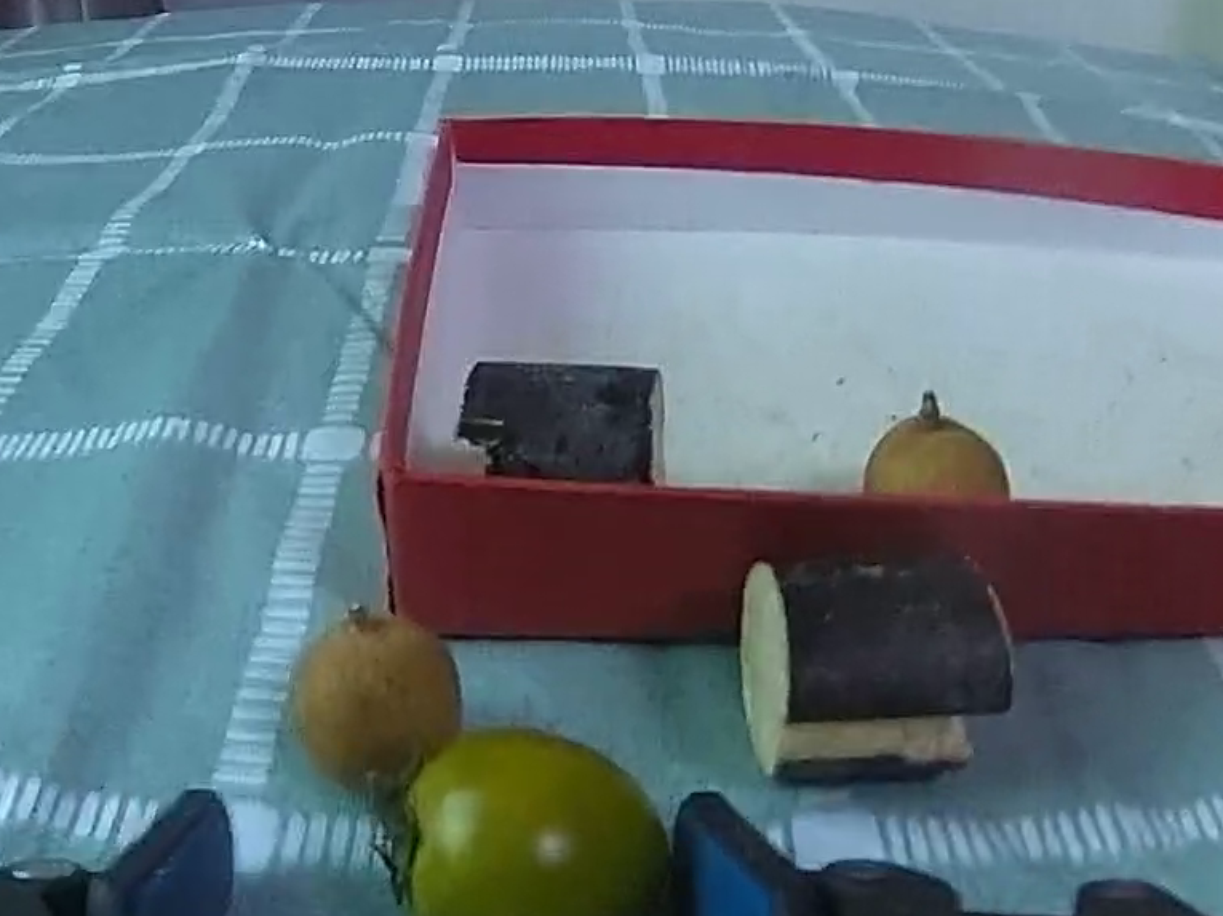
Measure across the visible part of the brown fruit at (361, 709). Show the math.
Physical span ≈ 2.5 cm
Edges: (310, 763), (433, 636)
Span in the image = √((433 - 310)² + (763 - 636)²) = 177 px
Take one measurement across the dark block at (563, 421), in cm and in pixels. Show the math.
Physical span ≈ 3.3 cm
Edges: (460, 417), (659, 426)
Span in the image = √((659 - 460)² + (426 - 417)²) = 199 px
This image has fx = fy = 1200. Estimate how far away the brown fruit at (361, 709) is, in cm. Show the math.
Depth = focal length × physical span / span in the image = 1200 × 2.5 / 177 = 16.9 cm
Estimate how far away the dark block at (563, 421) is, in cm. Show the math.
Depth = focal length × physical span / span in the image = 1200 × 3.3 / 199 = 19.9 cm
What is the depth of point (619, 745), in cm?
17.8
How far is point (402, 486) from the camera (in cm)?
17.9
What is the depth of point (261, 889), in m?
0.156
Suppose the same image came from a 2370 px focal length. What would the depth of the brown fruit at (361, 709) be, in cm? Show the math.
Depth = focal length × physical span / span in the image = 2370 × 2.5 / 177 = 33.5 cm
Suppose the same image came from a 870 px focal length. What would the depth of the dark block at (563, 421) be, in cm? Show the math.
Depth = focal length × physical span / span in the image = 870 × 3.3 / 199 = 14.4 cm
